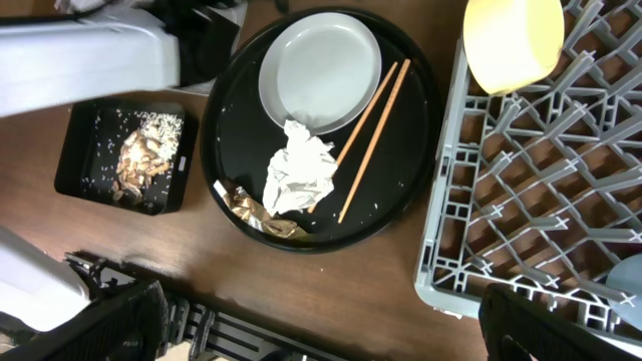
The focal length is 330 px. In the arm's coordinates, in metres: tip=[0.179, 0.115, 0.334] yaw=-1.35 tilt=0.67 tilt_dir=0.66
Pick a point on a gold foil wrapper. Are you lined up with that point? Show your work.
Gold foil wrapper: at (248, 210)
Where the gripper would land if it went straight down: (405, 250)
Offset right in the image ~ -0.219 m
Offset up in the image ~ 0.055 m
Image right, in the arm's axes = (cos(yaw), sin(yaw)) = (cos(-1.35), sin(-1.35)) = (0.219, -0.976)
Image up, in the arm's axes = (-sin(yaw), cos(yaw)) = (0.976, 0.219)
Move = offset right * image right + offset up * image up = -0.219 * (0.219, -0.976) + 0.055 * (0.976, 0.219) = (0.006, 0.226) m
Target = tip + move = (0.179, 0.115) + (0.006, 0.226) = (0.185, 0.341) m
Distance to move = sqrt(0.006**2 + 0.226**2) = 0.226 m
Lined up (within 0.02 m)? 0.226 >= 0.02, so no
